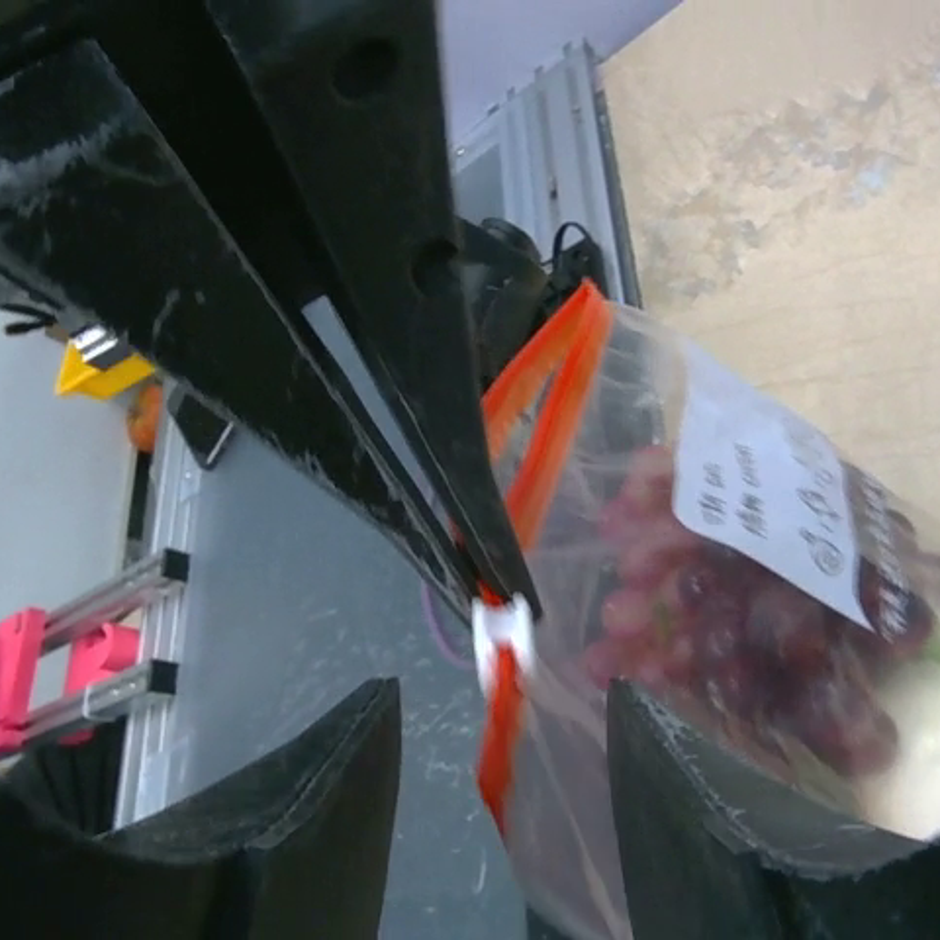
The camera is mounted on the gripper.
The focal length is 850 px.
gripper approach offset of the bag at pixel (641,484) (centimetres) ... 7
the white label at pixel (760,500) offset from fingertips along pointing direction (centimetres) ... 8
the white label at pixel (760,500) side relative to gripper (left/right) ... right
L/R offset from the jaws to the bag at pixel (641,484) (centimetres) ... 3 to the right
